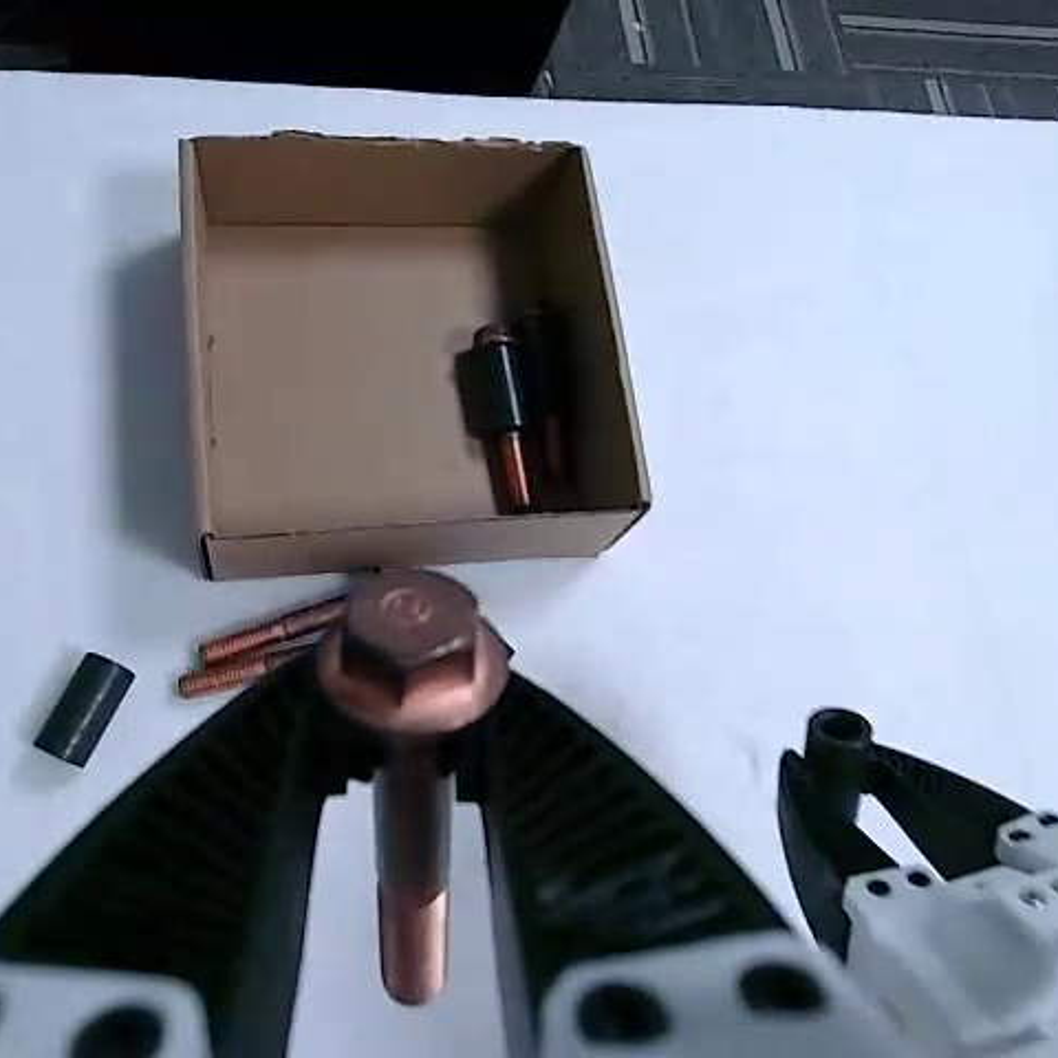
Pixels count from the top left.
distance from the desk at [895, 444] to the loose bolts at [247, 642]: 0.289 m
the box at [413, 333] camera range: 0.412 m
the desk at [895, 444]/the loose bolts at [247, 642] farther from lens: The desk
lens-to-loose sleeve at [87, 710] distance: 0.324 m
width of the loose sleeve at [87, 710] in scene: 0.019 m
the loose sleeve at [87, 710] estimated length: 0.035 m
